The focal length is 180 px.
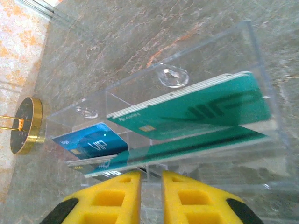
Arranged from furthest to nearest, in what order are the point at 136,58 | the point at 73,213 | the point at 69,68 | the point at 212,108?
the point at 69,68 > the point at 136,58 > the point at 212,108 > the point at 73,213

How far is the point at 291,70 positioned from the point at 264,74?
0.019 m

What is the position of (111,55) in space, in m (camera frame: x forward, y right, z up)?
(0.318, -0.070, 0.096)

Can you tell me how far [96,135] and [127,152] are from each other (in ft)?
0.105

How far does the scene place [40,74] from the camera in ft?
1.737

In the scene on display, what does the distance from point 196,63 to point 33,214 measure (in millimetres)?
430

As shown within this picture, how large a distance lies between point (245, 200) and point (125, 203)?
0.421 feet

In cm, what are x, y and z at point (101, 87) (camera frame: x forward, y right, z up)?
(31.6, -8.7, 3.9)

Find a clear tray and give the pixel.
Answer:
(254, 51)

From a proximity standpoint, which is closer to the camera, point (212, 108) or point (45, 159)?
point (212, 108)

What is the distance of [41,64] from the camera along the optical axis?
21.39 inches

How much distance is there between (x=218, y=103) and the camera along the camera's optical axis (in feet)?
0.312

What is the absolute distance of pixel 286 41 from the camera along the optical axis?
15.5cm

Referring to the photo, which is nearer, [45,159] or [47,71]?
[45,159]

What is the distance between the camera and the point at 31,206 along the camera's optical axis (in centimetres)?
38.4

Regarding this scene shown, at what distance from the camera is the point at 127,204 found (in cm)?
6.1

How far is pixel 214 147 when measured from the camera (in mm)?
98

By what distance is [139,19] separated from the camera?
29.0cm
